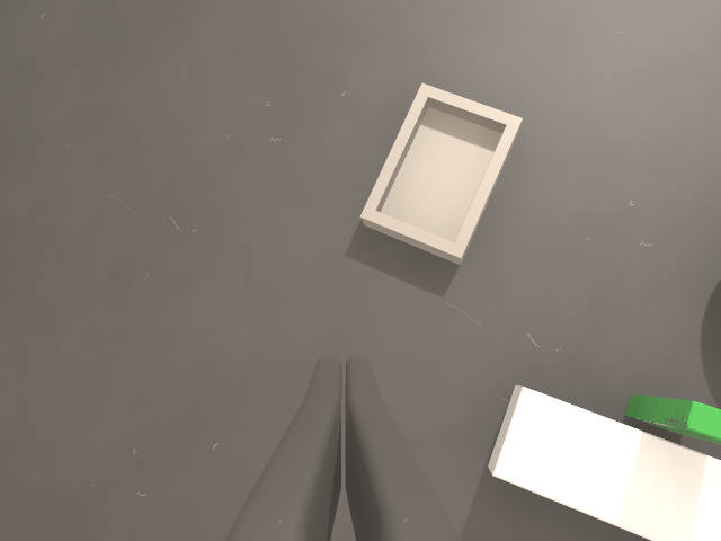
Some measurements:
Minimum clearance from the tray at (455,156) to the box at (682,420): 12 centimeters
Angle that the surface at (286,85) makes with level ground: 0°
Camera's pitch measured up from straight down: 13°
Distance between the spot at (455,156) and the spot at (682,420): 19 centimeters
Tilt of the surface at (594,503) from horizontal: 0°
